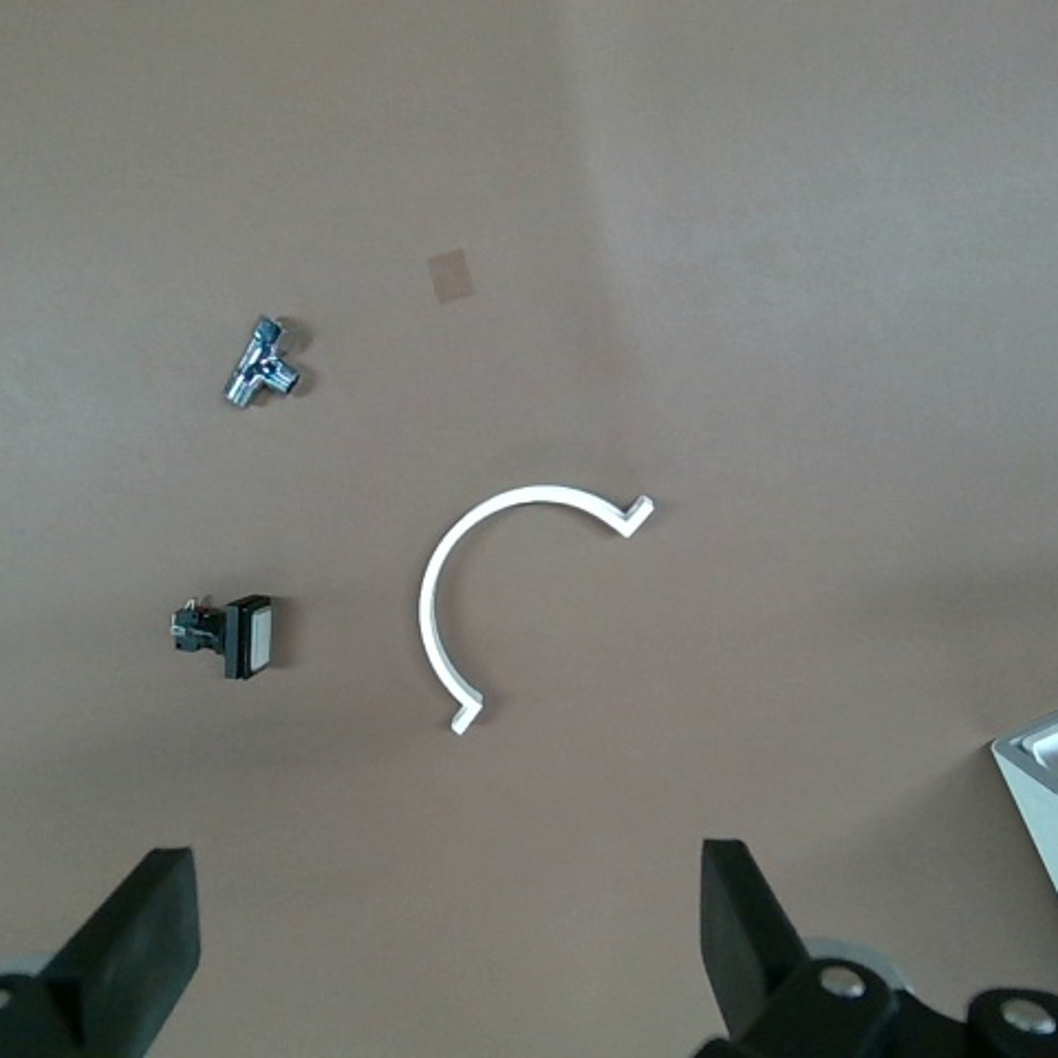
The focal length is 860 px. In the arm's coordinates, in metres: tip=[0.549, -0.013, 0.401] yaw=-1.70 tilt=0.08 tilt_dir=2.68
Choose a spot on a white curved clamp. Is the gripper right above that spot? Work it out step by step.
White curved clamp: pixel (624, 523)
Where the gripper would land: (507, 532)
Offset right in the image ≈ 0.075 m
Offset up in the image ≈ 0.007 m
Image right, in the arm's axes = (cos(yaw), sin(yaw)) = (cos(-1.70), sin(-1.70)) = (-0.129, -0.992)
Image up, in the arm's axes = (-sin(yaw), cos(yaw)) = (0.992, -0.129)
Move = offset right * image right + offset up * image up = 0.075 * (-0.129, -0.992) + 0.007 * (0.992, -0.129) = (-0.003, -0.075) m
Goal = tip + move = (0.549, -0.013) + (-0.003, -0.075) = (0.546, -0.088) m
Distance to move = sqrt((-0.003)^2 + (-0.075)^2) = 0.075 m
Lined up (within 0.02 m)? 0.075 >= 0.02, so no
